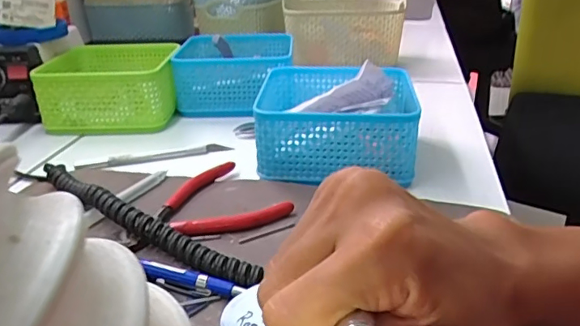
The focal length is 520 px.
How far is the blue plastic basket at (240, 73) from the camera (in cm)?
60.4
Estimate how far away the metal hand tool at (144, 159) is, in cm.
47.3
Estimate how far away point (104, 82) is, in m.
0.54
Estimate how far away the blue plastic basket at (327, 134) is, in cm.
45.3
